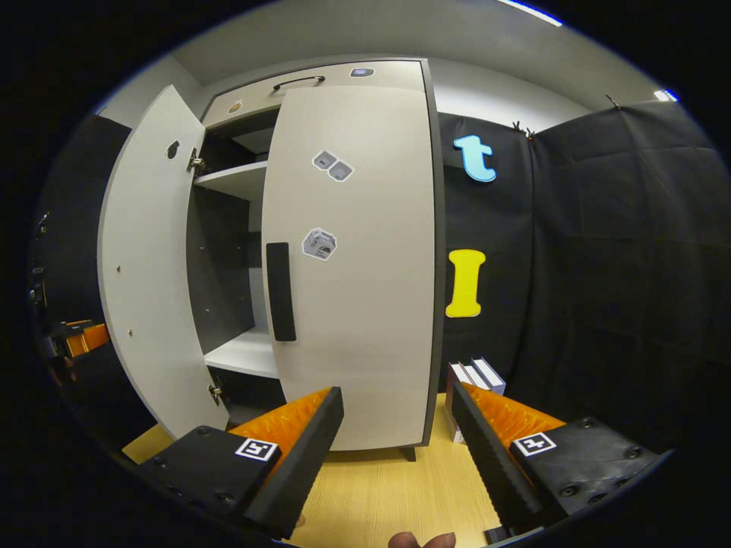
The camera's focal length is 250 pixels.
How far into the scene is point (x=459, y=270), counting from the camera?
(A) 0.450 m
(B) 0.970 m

(B) 0.970 m

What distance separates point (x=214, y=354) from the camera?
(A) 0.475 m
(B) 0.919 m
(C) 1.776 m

(A) 0.475 m

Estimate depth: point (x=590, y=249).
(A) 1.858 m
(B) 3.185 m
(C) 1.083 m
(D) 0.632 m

(D) 0.632 m

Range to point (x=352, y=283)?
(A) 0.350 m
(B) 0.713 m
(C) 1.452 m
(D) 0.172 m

(A) 0.350 m

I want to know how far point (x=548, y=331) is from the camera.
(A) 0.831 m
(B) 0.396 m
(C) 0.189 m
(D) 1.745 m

(A) 0.831 m

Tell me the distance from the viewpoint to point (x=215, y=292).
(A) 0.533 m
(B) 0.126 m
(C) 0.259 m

(A) 0.533 m

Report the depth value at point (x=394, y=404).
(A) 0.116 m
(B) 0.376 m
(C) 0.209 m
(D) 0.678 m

(B) 0.376 m

